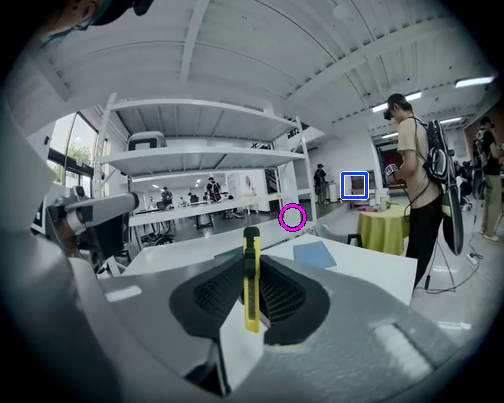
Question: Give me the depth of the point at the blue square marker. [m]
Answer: 3.41

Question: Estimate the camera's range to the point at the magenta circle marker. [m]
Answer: 1.78

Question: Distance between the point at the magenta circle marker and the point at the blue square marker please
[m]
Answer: 3.43

